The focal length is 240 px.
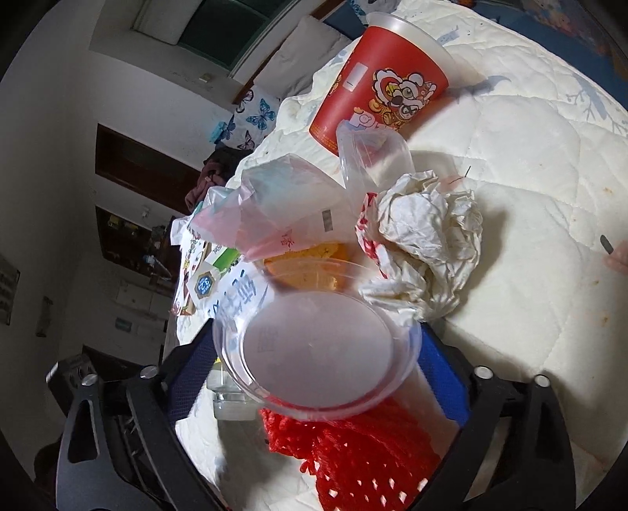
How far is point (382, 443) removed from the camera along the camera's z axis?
82 mm

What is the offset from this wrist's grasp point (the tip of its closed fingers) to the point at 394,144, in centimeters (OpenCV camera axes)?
(5.2, -11.0, 1.6)

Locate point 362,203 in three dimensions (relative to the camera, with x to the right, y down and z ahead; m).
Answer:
(0.027, -0.029, 0.136)

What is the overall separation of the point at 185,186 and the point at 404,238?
292.3cm

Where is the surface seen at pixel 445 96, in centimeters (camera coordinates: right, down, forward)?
(11.5, -14.1, 16.0)

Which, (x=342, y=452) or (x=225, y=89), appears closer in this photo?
(x=342, y=452)

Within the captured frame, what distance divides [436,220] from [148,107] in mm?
2416

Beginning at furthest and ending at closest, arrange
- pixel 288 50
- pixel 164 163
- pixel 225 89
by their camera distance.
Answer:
pixel 164 163
pixel 225 89
pixel 288 50

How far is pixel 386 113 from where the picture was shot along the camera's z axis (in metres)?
0.16

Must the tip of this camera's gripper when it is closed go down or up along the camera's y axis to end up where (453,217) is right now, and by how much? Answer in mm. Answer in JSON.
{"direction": "up", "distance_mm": 53}

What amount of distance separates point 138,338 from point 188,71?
379.8cm

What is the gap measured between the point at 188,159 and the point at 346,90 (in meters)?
2.41

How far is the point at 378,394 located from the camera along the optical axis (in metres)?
0.09

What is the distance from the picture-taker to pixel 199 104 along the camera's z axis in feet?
5.07

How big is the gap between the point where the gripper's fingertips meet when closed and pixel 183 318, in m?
0.56

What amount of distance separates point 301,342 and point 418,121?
7.76 inches

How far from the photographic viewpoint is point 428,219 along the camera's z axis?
9.6 centimetres

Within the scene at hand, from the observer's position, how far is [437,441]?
0.09m

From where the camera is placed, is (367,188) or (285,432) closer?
(285,432)

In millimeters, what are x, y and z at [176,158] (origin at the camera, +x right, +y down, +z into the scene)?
(-1402, -951, 2008)

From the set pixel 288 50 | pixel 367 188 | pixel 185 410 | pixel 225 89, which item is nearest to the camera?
pixel 185 410

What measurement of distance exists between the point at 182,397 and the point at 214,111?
213.8 centimetres

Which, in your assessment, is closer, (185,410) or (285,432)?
(185,410)

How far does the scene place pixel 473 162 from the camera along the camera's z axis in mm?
127

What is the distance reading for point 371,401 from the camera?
8.5 centimetres

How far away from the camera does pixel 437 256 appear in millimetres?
99

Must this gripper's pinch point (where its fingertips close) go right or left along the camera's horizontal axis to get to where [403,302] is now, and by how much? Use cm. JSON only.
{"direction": "right", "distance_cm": 4.0}
